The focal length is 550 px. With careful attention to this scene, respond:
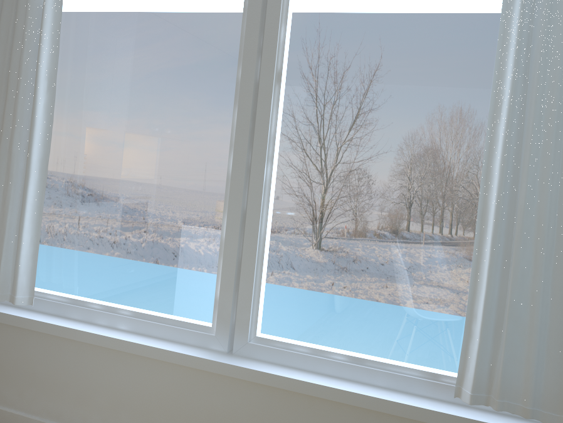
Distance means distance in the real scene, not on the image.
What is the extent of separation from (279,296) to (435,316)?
636 millimetres

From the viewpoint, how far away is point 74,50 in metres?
2.67

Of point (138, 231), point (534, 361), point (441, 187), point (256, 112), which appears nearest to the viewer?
point (534, 361)

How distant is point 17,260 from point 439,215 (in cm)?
188

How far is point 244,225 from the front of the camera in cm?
243

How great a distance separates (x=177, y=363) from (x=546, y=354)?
55.8 inches

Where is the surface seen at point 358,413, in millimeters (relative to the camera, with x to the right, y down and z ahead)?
(295, 770, 2190)

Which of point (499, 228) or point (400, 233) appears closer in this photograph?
point (499, 228)

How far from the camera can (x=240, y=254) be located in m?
2.43

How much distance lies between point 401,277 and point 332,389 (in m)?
0.50

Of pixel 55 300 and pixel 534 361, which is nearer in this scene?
pixel 534 361

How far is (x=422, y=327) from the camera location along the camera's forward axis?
86.1 inches

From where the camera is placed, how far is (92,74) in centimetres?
264

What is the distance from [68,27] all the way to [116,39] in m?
0.29

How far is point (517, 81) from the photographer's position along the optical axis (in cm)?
189

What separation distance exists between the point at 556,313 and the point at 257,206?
1.18 metres

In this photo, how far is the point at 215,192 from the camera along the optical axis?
8.06ft

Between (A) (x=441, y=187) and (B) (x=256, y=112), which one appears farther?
(B) (x=256, y=112)

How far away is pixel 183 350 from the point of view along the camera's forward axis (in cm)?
241

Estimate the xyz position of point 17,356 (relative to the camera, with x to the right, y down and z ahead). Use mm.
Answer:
(-1264, 688, 2728)

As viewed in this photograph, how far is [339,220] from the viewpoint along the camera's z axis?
2.28 meters

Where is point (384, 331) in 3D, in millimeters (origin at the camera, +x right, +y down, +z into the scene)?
(406, 471, 2237)

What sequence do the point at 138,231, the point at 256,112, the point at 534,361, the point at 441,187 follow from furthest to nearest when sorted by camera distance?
the point at 138,231 > the point at 256,112 > the point at 441,187 > the point at 534,361
